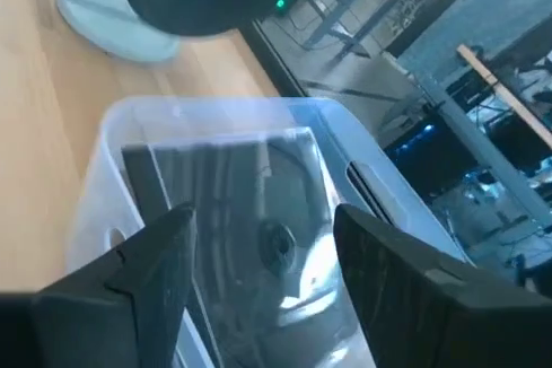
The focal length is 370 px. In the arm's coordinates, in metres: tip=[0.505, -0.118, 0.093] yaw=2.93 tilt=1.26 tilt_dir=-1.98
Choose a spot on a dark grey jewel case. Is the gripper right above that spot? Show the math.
Dark grey jewel case: pixel (245, 216)
Spot straight below the gripper: (143, 341)
Gap right in the image ~ 0.020 m
Gap up in the image ~ 0.044 m
Image right, in the arm's axes = (cos(yaw), sin(yaw)) = (cos(2.93), sin(2.93)) = (-0.978, 0.210)
Image up, in the arm's axes = (-sin(yaw), cos(yaw)) = (-0.210, -0.978)
Move = gap right * image right + gap up * image up = 0.020 * (-0.978, 0.210) + 0.044 * (-0.210, -0.978) = (-0.029, -0.039) m
Target = tip + move = (0.505, -0.118) + (-0.029, -0.039) = (0.476, -0.157) m
Length of the move = sqrt((-0.029)**2 + (-0.039)**2) = 0.049 m
Lined up (within 0.02 m)? 0.049 >= 0.02, so no
